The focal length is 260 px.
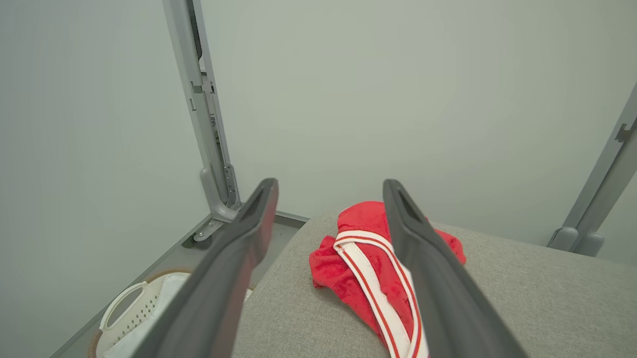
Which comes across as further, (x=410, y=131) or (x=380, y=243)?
(x=410, y=131)

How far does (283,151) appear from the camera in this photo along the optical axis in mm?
794

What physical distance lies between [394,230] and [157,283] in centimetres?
68.8

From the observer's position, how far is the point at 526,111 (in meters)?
0.519

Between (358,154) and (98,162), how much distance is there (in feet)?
1.957

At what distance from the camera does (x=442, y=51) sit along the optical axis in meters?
0.525

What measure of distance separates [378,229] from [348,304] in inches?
3.61

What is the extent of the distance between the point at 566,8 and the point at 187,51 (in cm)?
82.0

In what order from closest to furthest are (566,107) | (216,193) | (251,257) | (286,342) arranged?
(251,257) → (286,342) → (566,107) → (216,193)

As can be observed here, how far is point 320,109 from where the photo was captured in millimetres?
685

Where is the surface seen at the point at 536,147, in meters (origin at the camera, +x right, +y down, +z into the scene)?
(0.471, -0.068, 0.543)

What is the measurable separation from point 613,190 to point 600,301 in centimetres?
40.1

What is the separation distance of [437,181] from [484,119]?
0.181 m

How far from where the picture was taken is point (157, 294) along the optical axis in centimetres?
60.7

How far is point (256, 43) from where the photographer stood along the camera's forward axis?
2.165 feet

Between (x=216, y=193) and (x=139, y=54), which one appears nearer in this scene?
(x=139, y=54)

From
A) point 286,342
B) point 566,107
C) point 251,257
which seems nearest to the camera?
point 251,257

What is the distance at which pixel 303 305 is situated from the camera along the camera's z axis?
316mm

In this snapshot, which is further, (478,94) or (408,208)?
(478,94)

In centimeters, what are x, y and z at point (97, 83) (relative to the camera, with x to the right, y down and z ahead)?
(-44.4, -19.2, 50.9)

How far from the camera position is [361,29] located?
56.0cm

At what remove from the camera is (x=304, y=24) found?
597 millimetres

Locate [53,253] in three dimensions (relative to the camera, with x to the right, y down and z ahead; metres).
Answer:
(-0.512, 0.144, 0.488)
